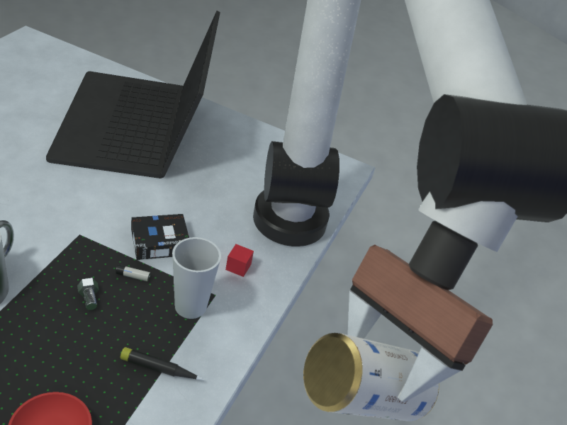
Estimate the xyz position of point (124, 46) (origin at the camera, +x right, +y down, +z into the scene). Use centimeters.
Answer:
(-73.8, -77.1, 309.2)

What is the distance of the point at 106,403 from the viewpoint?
85.4 centimetres

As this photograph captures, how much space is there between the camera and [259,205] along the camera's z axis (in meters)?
1.138

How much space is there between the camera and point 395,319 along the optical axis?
59.3 centimetres

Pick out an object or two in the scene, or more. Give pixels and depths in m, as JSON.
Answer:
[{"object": "box", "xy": [157, 235], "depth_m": 1.053}, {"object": "bolt", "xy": [88, 292], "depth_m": 0.957}]

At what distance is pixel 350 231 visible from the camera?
239.4 centimetres

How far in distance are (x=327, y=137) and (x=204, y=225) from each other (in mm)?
262

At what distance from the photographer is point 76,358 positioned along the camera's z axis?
0.895 meters

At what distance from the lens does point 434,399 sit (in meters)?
0.614

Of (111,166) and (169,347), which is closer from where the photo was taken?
(169,347)

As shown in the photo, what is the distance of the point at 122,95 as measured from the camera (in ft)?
4.445

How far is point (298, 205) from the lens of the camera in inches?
43.17

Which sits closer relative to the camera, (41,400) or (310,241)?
(41,400)

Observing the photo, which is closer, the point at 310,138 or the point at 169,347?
the point at 169,347

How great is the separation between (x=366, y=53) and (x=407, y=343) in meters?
1.859

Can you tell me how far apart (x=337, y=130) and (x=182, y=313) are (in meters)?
1.996

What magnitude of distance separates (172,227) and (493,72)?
2.076 ft

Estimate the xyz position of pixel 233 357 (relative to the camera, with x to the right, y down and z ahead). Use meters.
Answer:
(-0.070, 0.204, 0.939)
